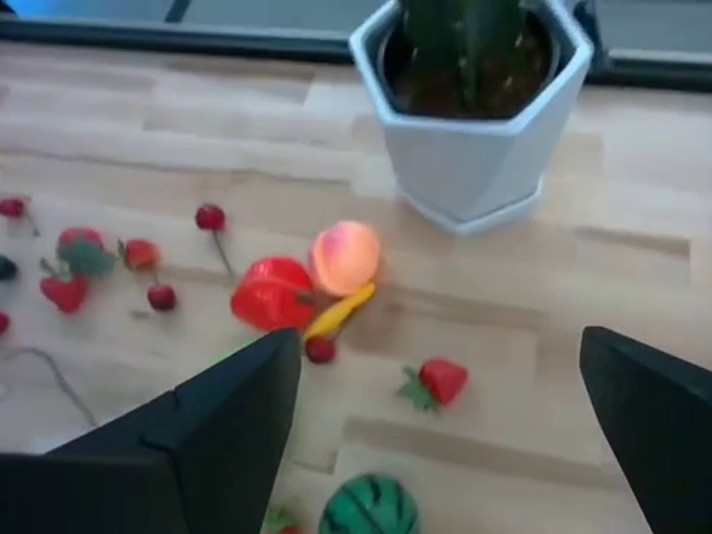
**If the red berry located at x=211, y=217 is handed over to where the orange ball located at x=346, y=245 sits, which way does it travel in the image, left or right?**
right

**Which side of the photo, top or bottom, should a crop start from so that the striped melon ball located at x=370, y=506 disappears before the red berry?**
bottom

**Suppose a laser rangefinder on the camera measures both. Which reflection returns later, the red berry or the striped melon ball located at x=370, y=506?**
the red berry

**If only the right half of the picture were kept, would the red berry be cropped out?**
yes

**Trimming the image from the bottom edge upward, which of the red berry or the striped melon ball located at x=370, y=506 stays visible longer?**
the red berry

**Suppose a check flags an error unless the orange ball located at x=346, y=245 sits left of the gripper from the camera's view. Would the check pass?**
yes

